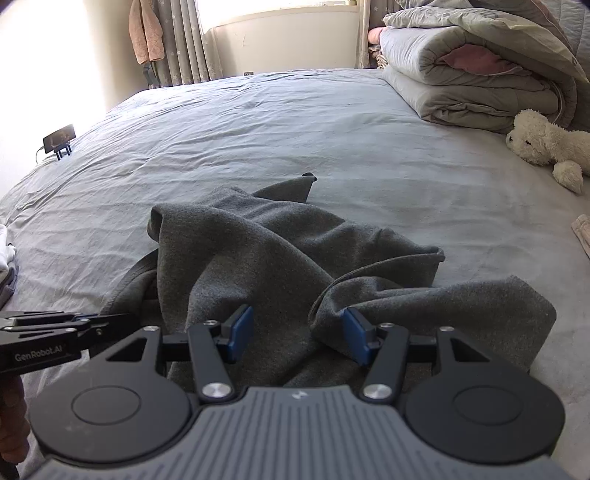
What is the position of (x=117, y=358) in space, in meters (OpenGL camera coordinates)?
(-0.054, -0.034, -0.064)

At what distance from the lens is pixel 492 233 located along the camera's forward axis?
0.27 m

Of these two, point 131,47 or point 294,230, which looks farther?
point 131,47

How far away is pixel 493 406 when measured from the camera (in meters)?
0.04

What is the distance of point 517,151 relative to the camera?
394mm

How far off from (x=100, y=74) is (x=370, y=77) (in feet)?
7.13

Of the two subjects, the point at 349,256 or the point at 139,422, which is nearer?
the point at 139,422

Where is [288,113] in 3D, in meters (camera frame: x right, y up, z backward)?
(-0.020, 0.323, -0.617)

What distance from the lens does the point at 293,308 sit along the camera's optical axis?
156 millimetres

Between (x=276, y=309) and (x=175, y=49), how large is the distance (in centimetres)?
271.2

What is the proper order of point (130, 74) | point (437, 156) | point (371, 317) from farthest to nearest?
point (130, 74)
point (437, 156)
point (371, 317)

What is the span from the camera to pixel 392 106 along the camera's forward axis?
63.6 centimetres

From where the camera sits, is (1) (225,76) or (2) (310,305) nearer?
(2) (310,305)

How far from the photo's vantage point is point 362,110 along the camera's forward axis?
1.968 feet

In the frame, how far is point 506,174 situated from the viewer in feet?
1.15

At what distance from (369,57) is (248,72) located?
1093mm

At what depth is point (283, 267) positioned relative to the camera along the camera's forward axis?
162 millimetres

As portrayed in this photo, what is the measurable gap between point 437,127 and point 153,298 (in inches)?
23.84

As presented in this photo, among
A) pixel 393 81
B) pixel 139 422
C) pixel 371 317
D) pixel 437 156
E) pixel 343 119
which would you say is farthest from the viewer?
pixel 393 81

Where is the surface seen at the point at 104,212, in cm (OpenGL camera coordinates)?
(-32.4, 5.6, -37.5)

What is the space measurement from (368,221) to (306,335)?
0.18 meters

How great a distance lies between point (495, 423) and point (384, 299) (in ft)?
0.37

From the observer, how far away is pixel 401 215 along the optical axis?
11.94 inches
